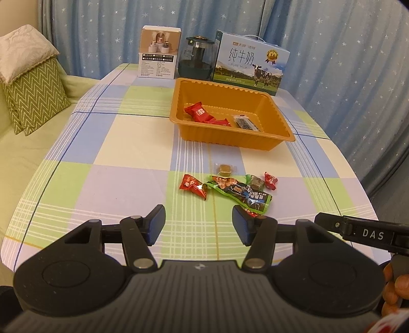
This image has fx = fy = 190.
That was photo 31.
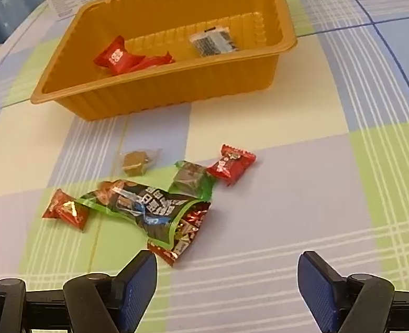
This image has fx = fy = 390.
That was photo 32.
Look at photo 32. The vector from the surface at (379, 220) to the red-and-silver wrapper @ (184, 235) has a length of 142 mm.
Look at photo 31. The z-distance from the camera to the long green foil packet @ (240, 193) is 307 mm.
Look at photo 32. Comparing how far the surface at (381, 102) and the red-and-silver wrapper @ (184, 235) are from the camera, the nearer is the red-and-silver wrapper @ (184, 235).
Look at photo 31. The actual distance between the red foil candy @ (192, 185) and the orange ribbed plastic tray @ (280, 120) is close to 288 mm.
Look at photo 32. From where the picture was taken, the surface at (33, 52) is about 631 mm away.
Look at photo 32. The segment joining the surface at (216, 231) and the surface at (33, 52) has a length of 524 mm.
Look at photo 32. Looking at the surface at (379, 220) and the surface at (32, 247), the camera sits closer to the surface at (379, 220).
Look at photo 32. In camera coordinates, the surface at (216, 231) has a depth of 297 mm.
